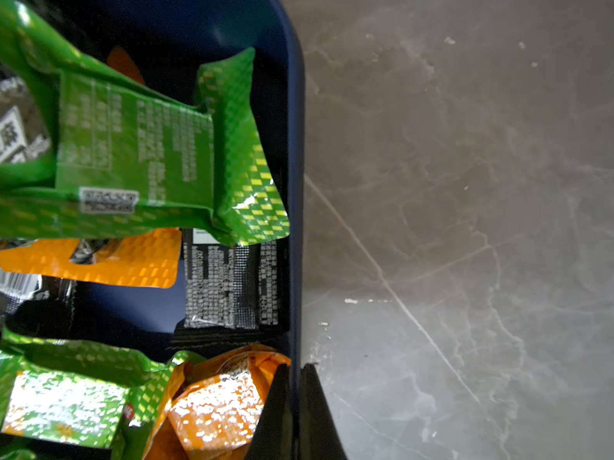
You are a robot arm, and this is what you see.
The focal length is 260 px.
Quick one, camera's view: which side of the QR code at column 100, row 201 is farther from the gripper, left or right?
A. left B. right
Answer: A
Which way should the camera turn, left or right, for the QR code to still be visible after whatever is at the centre of the current view has left the frame?
A. right B. left
Answer: B
Select true or false: in the wrist camera view, the gripper is to the left of the green packet at column 157, row 162.
A. true B. false
Answer: B
Suppose the right side of the image were blacked out. Would the green packet at column 157, row 162 be hidden?
A. no B. yes
Answer: A
